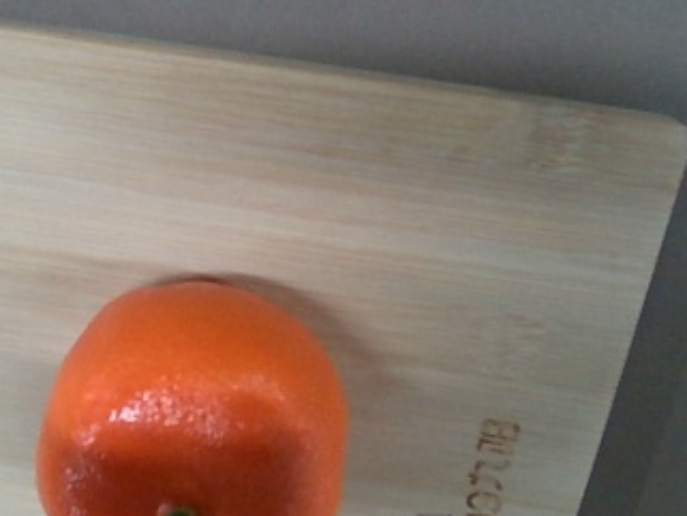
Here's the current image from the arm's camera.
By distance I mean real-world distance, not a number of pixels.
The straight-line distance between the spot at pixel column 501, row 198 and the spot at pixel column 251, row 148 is 6.3 centimetres.
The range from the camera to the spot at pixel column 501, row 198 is 21.3 centimetres.
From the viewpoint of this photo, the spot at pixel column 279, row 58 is 20.5 centimetres away.
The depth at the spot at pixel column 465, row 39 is 21.2 centimetres.
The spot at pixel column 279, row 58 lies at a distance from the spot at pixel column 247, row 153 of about 2.5 centimetres.
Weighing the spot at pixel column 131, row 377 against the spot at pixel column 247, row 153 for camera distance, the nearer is the spot at pixel column 131, row 377.
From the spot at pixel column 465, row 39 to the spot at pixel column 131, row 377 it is 11.7 centimetres.
